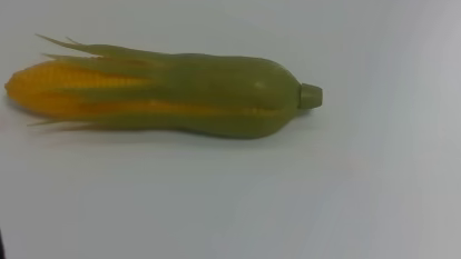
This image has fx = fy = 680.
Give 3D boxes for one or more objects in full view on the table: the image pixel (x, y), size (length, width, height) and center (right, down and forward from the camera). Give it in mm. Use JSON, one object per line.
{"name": "yellow corn cob", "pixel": [116, 87], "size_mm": [194, 44, 40], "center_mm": [-42, -24, 440]}

